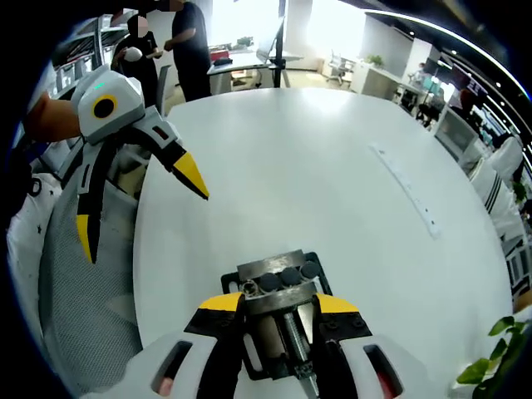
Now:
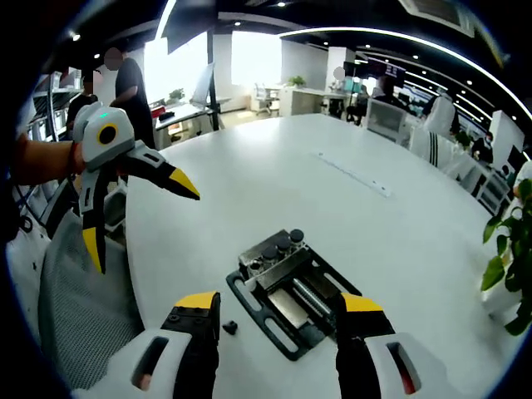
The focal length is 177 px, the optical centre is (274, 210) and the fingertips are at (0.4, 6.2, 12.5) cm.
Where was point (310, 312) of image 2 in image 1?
[288, 350]
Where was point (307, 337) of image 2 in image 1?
[274, 370]
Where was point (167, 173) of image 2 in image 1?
[174, 158]
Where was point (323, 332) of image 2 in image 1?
[289, 372]
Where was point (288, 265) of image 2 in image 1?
[286, 300]
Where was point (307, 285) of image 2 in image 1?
[298, 325]
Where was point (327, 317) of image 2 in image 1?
[302, 362]
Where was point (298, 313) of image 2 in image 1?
[275, 347]
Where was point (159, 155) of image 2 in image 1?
[171, 128]
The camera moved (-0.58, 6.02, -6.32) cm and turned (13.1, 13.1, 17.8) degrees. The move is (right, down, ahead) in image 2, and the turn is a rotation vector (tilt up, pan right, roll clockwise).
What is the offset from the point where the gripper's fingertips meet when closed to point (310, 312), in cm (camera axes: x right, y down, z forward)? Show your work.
In image 1: (288, 350)
Lens distortion: too large to triangulate
Depth: about 18.5 cm
Right of the camera: about 4.3 cm
Down from the camera: about 12.3 cm
Offset = (right, down, depth) - fingertips = (4.3, 12.3, 18.5) - (0.4, 6.2, 12.5) = (3.9, 6.1, 6.0) cm
Between the fingers? no
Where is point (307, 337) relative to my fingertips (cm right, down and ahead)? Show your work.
In image 1: (274, 370)
Lens distortion: too large to triangulate
Depth: about 16.4 cm
Right of the camera: about 3.9 cm
Down from the camera: about 14.7 cm
Offset = (right, down, depth) - fingertips = (3.9, 14.7, 16.4) - (0.4, 6.2, 12.5) = (3.5, 8.5, 3.9) cm
Between the fingers? no
